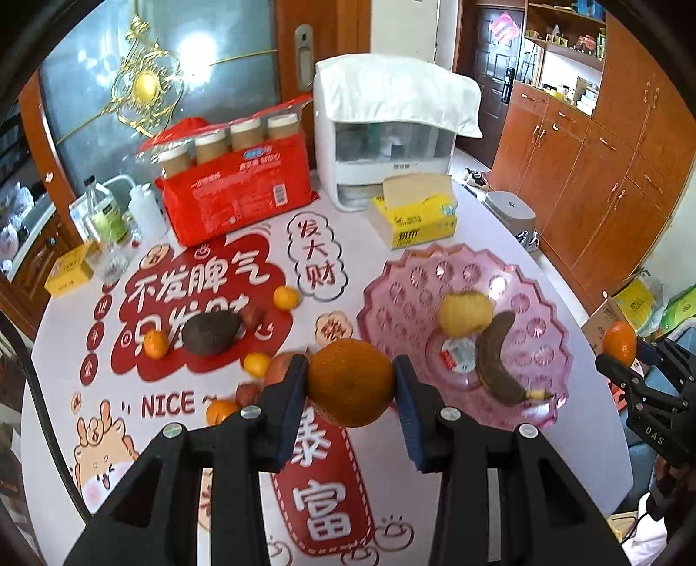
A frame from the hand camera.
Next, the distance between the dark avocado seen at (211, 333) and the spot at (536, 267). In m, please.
About 0.561 m, straight-line.
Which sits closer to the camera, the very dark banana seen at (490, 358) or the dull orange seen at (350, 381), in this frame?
Closer: the dull orange
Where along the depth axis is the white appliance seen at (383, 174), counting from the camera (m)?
Close to 0.430 m.
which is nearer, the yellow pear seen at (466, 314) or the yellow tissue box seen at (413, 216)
It's the yellow pear.
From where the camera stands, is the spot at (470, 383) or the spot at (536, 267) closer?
the spot at (470, 383)
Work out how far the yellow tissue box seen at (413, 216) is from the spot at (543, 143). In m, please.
Around 1.694 m, point to point.
